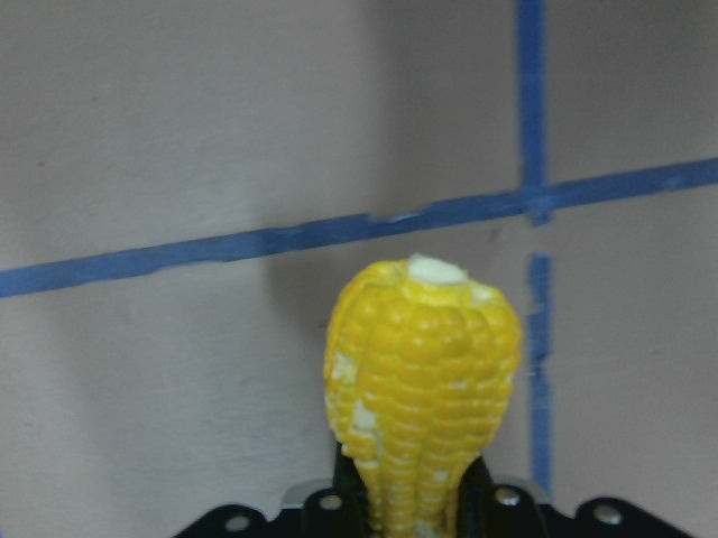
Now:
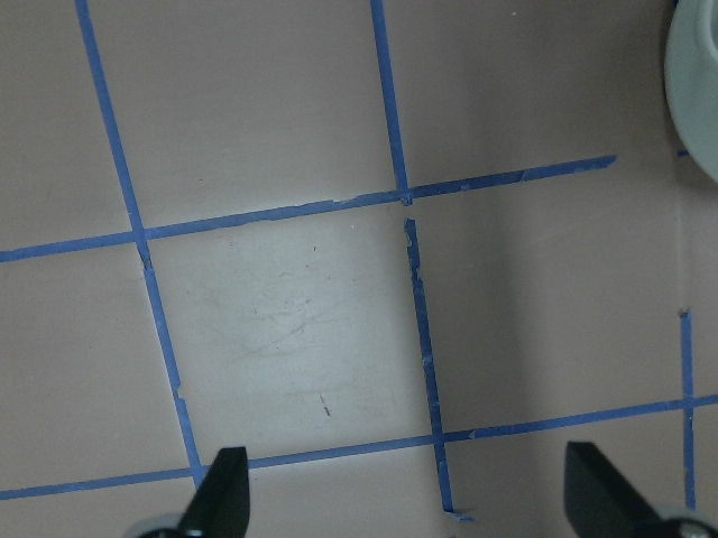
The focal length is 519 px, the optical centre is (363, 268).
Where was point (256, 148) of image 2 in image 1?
[136, 113]
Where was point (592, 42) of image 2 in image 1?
out of view
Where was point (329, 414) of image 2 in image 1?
out of view
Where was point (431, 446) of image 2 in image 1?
out of view
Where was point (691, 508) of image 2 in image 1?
out of view
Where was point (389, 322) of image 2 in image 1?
hidden
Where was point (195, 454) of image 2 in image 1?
out of view
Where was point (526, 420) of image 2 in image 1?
out of view
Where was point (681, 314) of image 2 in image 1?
out of view
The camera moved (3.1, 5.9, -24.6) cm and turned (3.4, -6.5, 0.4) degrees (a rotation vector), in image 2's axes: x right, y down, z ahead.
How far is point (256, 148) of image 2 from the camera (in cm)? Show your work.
Same point in image 1: (136, 113)
Lens distortion: small
With the camera's turn undone = (136, 113) rotated by (-3.4, 6.5, -0.4) degrees = (205, 153)
Disparity in x = 205 - 256 = -51 px
Pixels from centre = 205 - 363 = -158 px
Depth = (focal length * move right - pixels from centre * move ahead) / disparity = (519 * 3.1 - (-158) * (-24.6)) / (-51) = (1608.9 - 3886.8) / (-51) = -2277.9 / (-51) = 44.7 cm
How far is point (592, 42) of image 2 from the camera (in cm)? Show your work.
Same point in image 1: out of view, so can't triangulate
Depth ~ 42.9 cm
